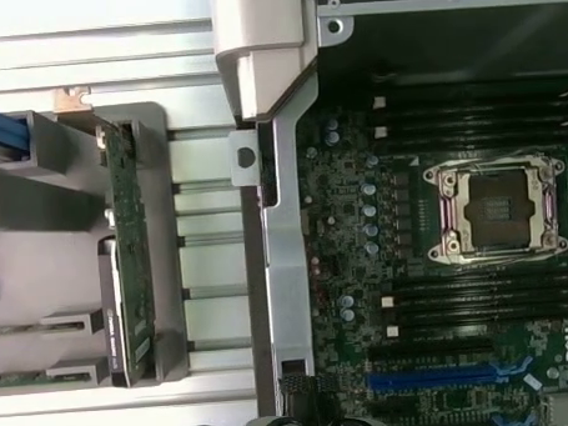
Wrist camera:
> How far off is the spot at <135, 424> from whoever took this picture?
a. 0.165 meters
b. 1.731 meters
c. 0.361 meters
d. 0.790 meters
c
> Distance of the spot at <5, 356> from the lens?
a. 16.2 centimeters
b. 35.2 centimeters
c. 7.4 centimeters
b
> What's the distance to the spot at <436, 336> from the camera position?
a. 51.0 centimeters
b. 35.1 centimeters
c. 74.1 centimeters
b
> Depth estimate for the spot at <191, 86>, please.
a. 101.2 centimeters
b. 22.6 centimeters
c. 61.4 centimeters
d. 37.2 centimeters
d
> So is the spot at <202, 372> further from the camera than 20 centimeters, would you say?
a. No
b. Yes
b
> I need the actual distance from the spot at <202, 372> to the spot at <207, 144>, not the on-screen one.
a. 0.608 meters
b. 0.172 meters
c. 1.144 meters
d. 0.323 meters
b
